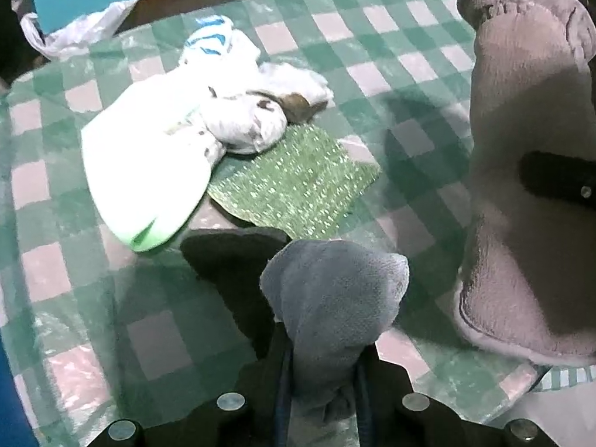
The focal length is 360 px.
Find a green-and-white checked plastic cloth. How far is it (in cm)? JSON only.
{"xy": [111, 333], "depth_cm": 17.7}
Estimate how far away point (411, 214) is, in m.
0.253
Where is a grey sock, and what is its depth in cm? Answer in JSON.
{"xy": [547, 290], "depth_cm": 13.0}
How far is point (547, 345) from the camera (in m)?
0.130
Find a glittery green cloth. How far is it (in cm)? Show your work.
Pixel: (300, 187)
Opposite edges: (258, 156), (340, 217)
Size in the image = √((340 − 258)² + (217 − 156)²) = 102 px
Actual size ≈ 6.9 cm
Distance = focal length × actual size ÷ size in the image = 360 × 6.9 ÷ 102 = 24.4 cm
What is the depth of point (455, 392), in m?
0.192
